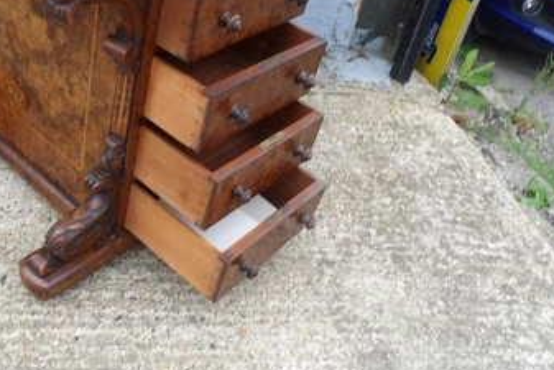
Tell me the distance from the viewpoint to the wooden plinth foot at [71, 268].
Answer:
157 centimeters
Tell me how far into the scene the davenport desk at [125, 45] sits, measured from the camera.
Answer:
137 centimeters
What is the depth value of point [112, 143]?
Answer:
149 centimeters
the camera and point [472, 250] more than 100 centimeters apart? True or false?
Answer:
True
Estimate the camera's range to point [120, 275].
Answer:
164 centimeters
